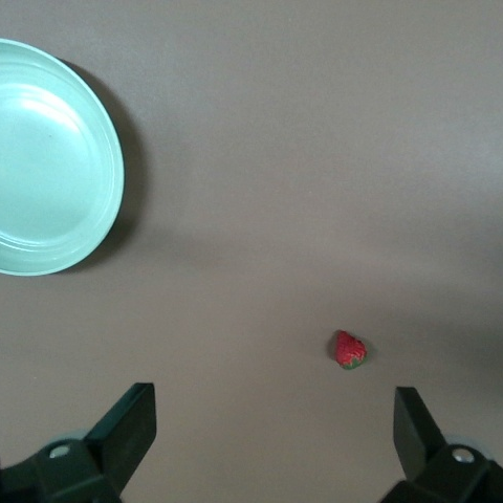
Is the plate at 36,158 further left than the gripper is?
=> Yes
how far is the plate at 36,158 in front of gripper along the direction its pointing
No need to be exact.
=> About 21cm, forward only.
